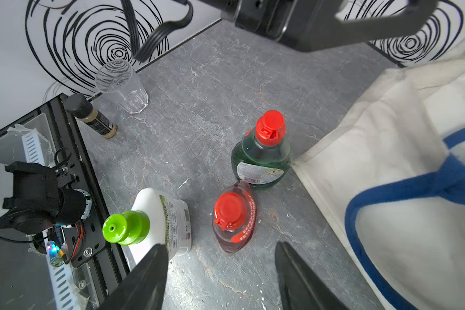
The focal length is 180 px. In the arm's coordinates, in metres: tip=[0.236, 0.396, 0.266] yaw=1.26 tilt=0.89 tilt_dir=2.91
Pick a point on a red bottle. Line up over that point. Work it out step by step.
Red bottle: pixel (233, 222)
Spot straight below the gripper: (230, 243)
Error right in the picture ≈ 0.006 m
Error up in the picture ≈ 0.015 m
Picture right, in the arm's axes = (cos(yaw), sin(yaw)) = (cos(1.26), sin(1.26)) = (0.306, 0.952)
Picture up, in the arm's axes = (-sin(yaw), cos(yaw)) = (-0.952, 0.306)
Move = error right * picture right + error up * picture up = 0.006 * (0.306, 0.952) + 0.015 * (-0.952, 0.306) = (-0.012, 0.010) m
Goal = tip + move = (0.236, 0.396) + (-0.012, 0.010) = (0.224, 0.406) m
Length of the move = sqrt((-0.012)^2 + 0.010^2) = 0.016 m
Already lined up (within 0.02 m)? 0.016 < 0.02, so yes
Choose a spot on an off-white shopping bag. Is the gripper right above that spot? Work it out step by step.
Off-white shopping bag: pixel (385, 156)
Spot straight below the gripper: (230, 243)
Error right in the picture ≈ 0.158 m
Error up in the picture ≈ 0.075 m
Picture right, in the arm's axes = (cos(yaw), sin(yaw)) = (cos(1.26), sin(1.26)) = (0.306, 0.952)
Picture up, in the arm's axes = (-sin(yaw), cos(yaw)) = (-0.952, 0.306)
Move = error right * picture right + error up * picture up = 0.158 * (0.306, 0.952) + 0.075 * (-0.952, 0.306) = (-0.023, 0.173) m
Goal = tip + move = (0.236, 0.396) + (-0.023, 0.173) = (0.213, 0.569) m
Length of the move = sqrt((-0.023)^2 + 0.173^2) = 0.175 m
Lined up (within 0.02 m)? 0.175 >= 0.02, so no
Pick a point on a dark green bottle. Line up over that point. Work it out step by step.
Dark green bottle: pixel (261, 156)
Spot straight below the gripper: (230, 243)
Error right in the picture ≈ 0.038 m
Error up in the picture ≈ 0.086 m
Picture right, in the arm's axes = (cos(yaw), sin(yaw)) = (cos(1.26), sin(1.26)) = (0.306, 0.952)
Picture up, in the arm's axes = (-sin(yaw), cos(yaw)) = (-0.952, 0.306)
Move = error right * picture right + error up * picture up = 0.038 * (0.306, 0.952) + 0.086 * (-0.952, 0.306) = (-0.070, 0.062) m
Goal = tip + move = (0.236, 0.396) + (-0.070, 0.062) = (0.166, 0.458) m
Length of the move = sqrt((-0.070)^2 + 0.062^2) = 0.094 m
Already lined up (within 0.02 m)? 0.094 >= 0.02, so no
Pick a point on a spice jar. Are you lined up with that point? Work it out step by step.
Spice jar: pixel (92, 116)
Spot straight below the gripper: (230, 243)
Error right in the picture ≈ -0.283 m
Error up in the picture ≈ 0.212 m
Picture right, in the arm's axes = (cos(yaw), sin(yaw)) = (cos(1.26), sin(1.26)) = (0.306, 0.952)
Picture up, in the arm's axes = (-sin(yaw), cos(yaw)) = (-0.952, 0.306)
Move = error right * picture right + error up * picture up = -0.283 * (0.306, 0.952) + 0.212 * (-0.952, 0.306) = (-0.288, -0.205) m
Goal = tip + move = (0.236, 0.396) + (-0.288, -0.205) = (-0.052, 0.191) m
Length of the move = sqrt((-0.288)^2 + (-0.205)^2) = 0.354 m
Lined up (within 0.02 m)? 0.354 >= 0.02, so no
